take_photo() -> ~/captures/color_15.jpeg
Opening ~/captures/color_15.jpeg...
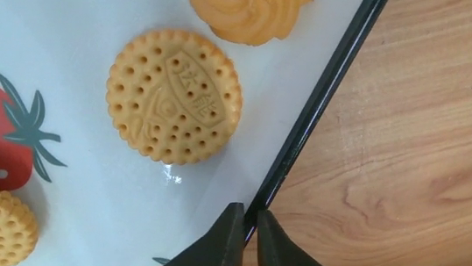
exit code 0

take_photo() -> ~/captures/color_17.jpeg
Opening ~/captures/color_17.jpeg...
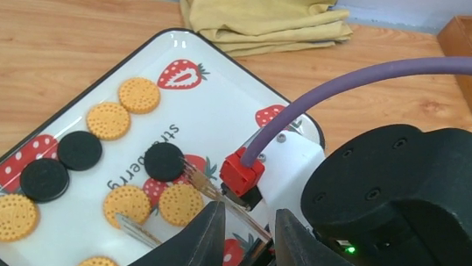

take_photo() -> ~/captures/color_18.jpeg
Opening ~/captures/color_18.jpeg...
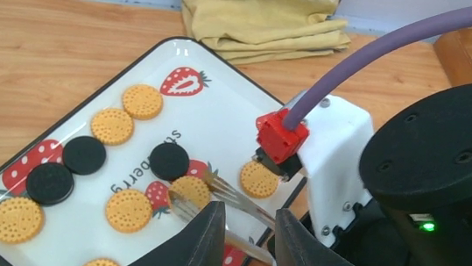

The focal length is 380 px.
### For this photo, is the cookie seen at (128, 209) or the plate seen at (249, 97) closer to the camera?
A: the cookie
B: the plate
A

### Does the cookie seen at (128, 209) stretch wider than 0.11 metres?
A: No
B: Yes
A

